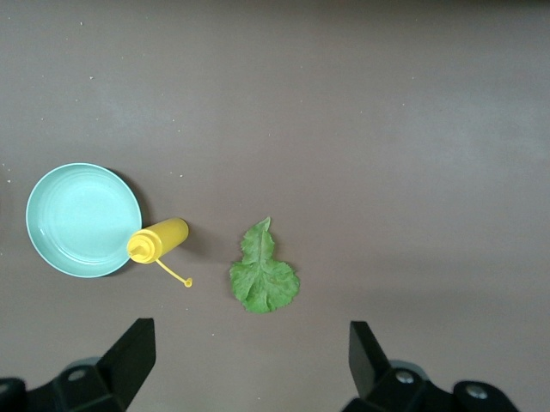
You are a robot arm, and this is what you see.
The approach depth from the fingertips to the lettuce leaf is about 16.2 inches.
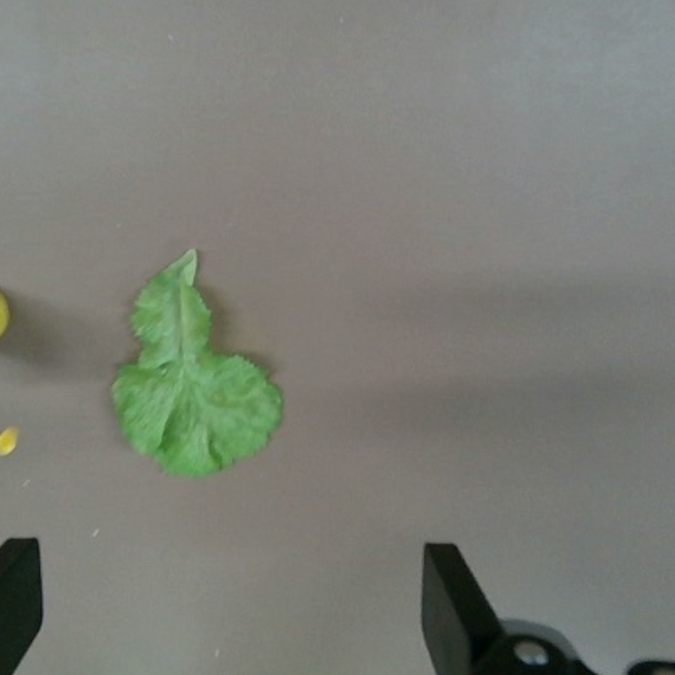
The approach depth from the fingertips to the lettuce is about 12.4 inches.
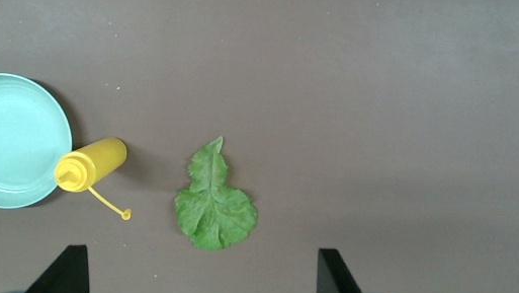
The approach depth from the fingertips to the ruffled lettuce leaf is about 16.1 inches.
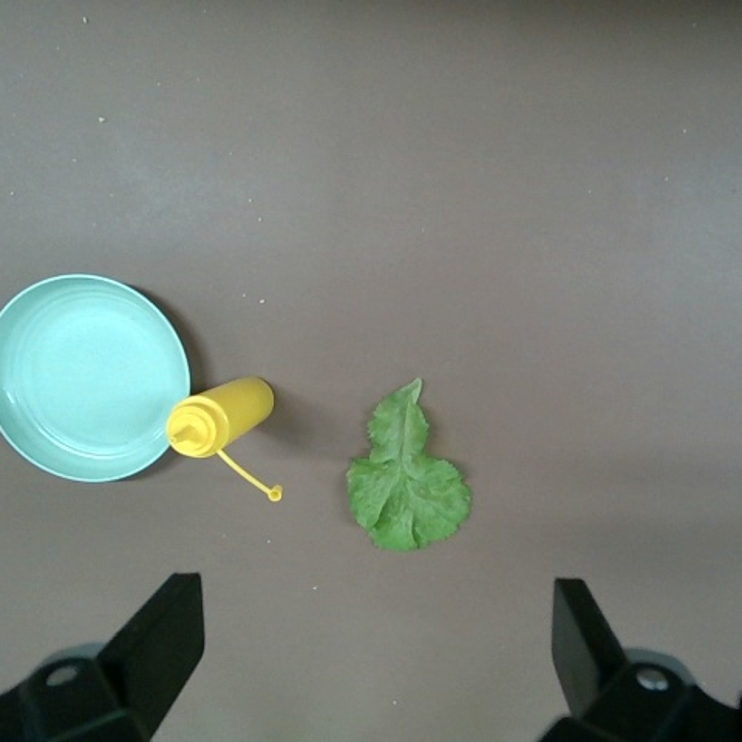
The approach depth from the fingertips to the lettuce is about 16.2 inches.
